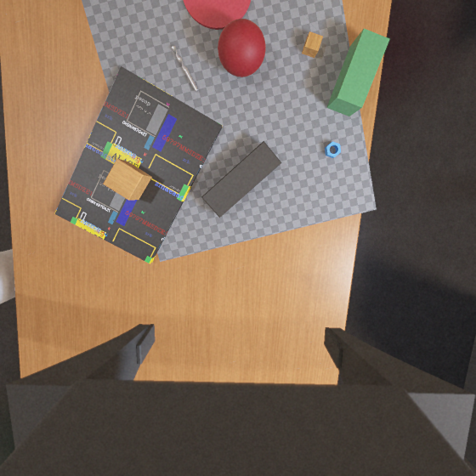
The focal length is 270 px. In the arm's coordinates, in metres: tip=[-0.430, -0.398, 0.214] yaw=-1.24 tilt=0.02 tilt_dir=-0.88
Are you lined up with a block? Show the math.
Block: pixel (241, 179)
Going straight down, the gripper lands at: (237, 244)
Offset right in the picture: about 0.004 m
Offset up in the picture: about 0.097 m
Picture right, in the arm's axes = (cos(yaw), sin(yaw)) = (cos(-1.24), sin(-1.24)) = (0.325, -0.946)
Picture up, in the arm's axes = (-sin(yaw), cos(yaw)) = (0.946, 0.325)
Move = offset right * picture right + offset up * picture up = 0.004 * (0.325, -0.946) + 0.097 * (0.946, 0.325) = (0.093, 0.028) m
Goal = tip + move = (-0.430, -0.398) + (0.093, 0.028) = (-0.337, -0.370) m
Length of the move = sqrt(0.093^2 + 0.028^2) = 0.097 m
Lined up (within 0.02 m)? 0.097 >= 0.02, so no
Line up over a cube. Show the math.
Cube: pixel (127, 179)
Going straight down, the gripper lands at: (237, 244)
Offset right in the picture: about -0.147 m
Offset up in the picture: about 0.095 m
Picture right, in the arm's axes = (cos(yaw), sin(yaw)) = (cos(-1.24), sin(-1.24)) = (0.325, -0.946)
Picture up, in the arm's axes = (-sin(yaw), cos(yaw)) = (0.946, 0.325)
Move = offset right * picture right + offset up * picture up = -0.147 * (0.325, -0.946) + 0.095 * (0.946, 0.325) = (0.042, 0.170) m
Goal = tip + move = (-0.430, -0.398) + (0.042, 0.170) = (-0.388, -0.228) m
Length of the move = sqrt(0.042^2 + 0.170^2) = 0.175 m
Lined up already (within 0.02 m)? 0.175 >= 0.02, so no
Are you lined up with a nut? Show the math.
Nut: pixel (337, 148)
Going straight down, the gripper lands at: (237, 244)
Offset right in the picture: about 0.142 m
Offset up in the picture: about 0.145 m
Picture right, in the arm's axes = (cos(yaw), sin(yaw)) = (cos(-1.24), sin(-1.24)) = (0.325, -0.946)
Picture up, in the arm's axes = (-sin(yaw), cos(yaw)) = (0.946, 0.325)
Move = offset right * picture right + offset up * picture up = 0.142 * (0.325, -0.946) + 0.145 * (0.946, 0.325) = (0.183, -0.087) m
Goal = tip + move = (-0.430, -0.398) + (0.183, -0.087) = (-0.247, -0.485) m
Length of the move = sqrt(0.183^2 + (-0.087)^2) = 0.203 m
Lined up (within 0.02 m)? 0.203 >= 0.02, so no
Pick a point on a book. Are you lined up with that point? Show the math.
Book: pixel (150, 146)
Going straight down, the gripper lands at: (237, 244)
Offset right in the picture: about -0.127 m
Offset up in the picture: about 0.143 m
Picture right, in the arm's axes = (cos(yaw), sin(yaw)) = (cos(-1.24), sin(-1.24)) = (0.325, -0.946)
Picture up, in the arm's axes = (-sin(yaw), cos(yaw)) = (0.946, 0.325)
Move = offset right * picture right + offset up * picture up = -0.127 * (0.325, -0.946) + 0.143 * (0.946, 0.325) = (0.094, 0.167) m
Goal = tip + move = (-0.430, -0.398) + (0.094, 0.167) = (-0.336, -0.231) m
Length of the move = sqrt(0.094^2 + 0.167^2) = 0.192 m
Lined up (within 0.02 m)? 0.192 >= 0.02, so no
